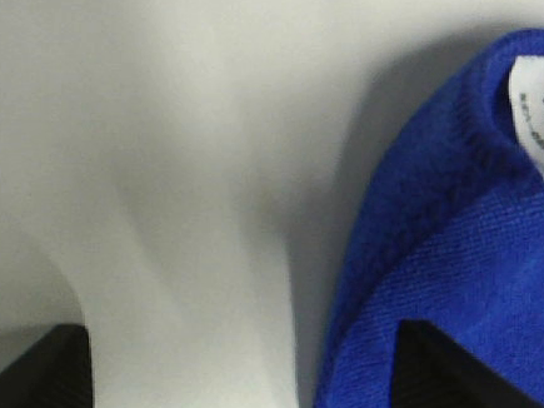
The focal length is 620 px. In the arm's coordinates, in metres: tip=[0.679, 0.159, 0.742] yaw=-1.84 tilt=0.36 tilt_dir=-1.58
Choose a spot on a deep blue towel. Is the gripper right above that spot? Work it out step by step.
Deep blue towel: at (525, 269)
Going straight down, the gripper lands at: (218, 339)
Offset right in the image ≈ 0.073 m
Offset up in the image ≈ 0.011 m
Image right, in the arm's axes = (cos(yaw), sin(yaw)) = (cos(-1.84), sin(-1.84)) = (-0.266, -0.964)
Image up, in the arm's axes = (-sin(yaw), cos(yaw)) = (0.964, -0.266)
Move = offset right × image right + offset up × image up = 0.073 × (-0.266, -0.964) + 0.011 × (0.964, -0.266) = (-0.009, -0.073) m
New position = tip + move = (0.679, 0.159) + (-0.009, -0.073) = (0.670, 0.086) m
Distance to move = √((-0.009)² + (-0.073)²) = 0.074 m
Lined up (within 0.02 m)? 0.074 ≥ 0.02, so no
